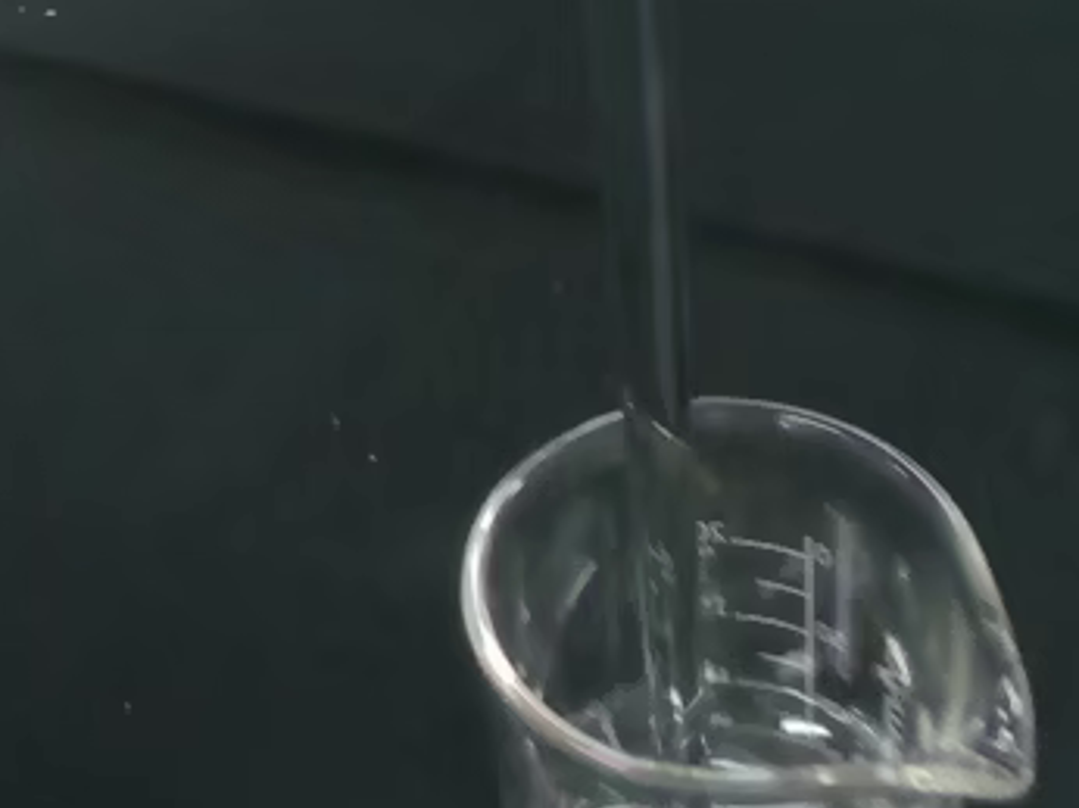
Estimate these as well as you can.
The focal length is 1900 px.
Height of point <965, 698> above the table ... 85 millimetres.
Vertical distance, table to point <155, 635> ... 0 millimetres.
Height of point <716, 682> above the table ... 43 millimetres.
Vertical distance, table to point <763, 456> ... 92 millimetres.
